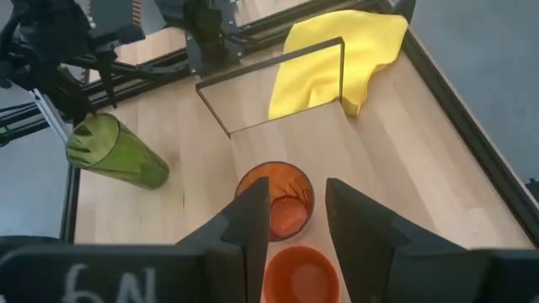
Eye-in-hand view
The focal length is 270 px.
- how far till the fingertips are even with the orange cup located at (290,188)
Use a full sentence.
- The fingertips would draw level with the orange cup located at (290,188) after a forward move of 240 mm.
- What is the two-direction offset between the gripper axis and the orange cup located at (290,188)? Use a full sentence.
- The alignment correction needed for the orange cup located at (290,188) in the gripper's frame is 20 mm right and 125 mm down.
